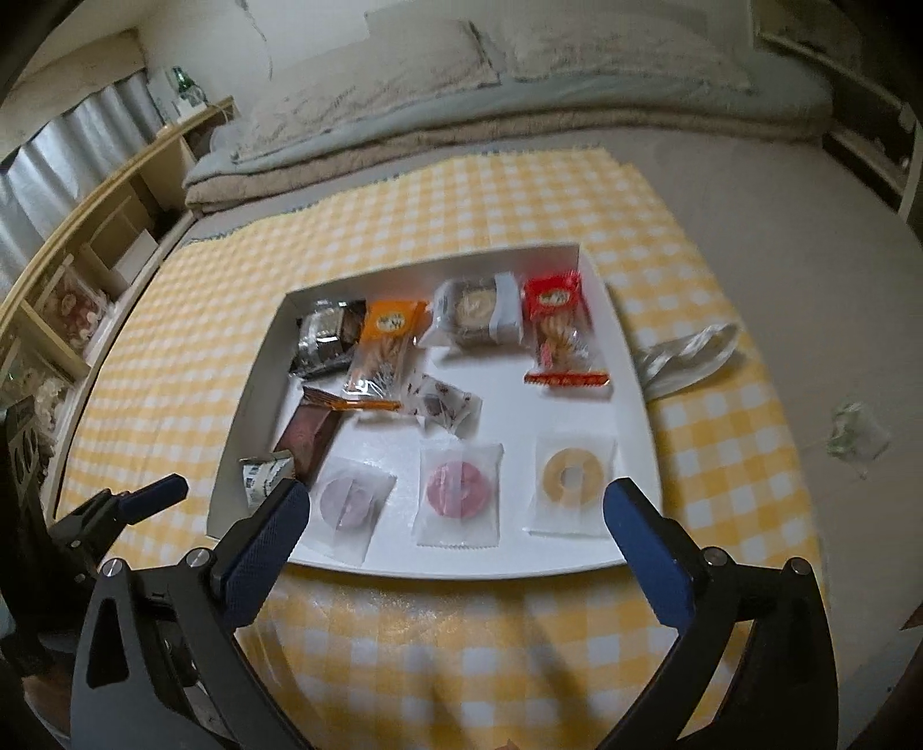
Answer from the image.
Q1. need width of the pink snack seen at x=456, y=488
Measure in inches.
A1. ~1.7 in.

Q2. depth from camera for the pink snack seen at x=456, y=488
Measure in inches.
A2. ~10.0 in.

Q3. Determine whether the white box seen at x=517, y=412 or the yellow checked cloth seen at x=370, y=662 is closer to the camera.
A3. The yellow checked cloth.

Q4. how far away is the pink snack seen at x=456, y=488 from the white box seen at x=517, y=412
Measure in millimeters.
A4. ~76 mm.

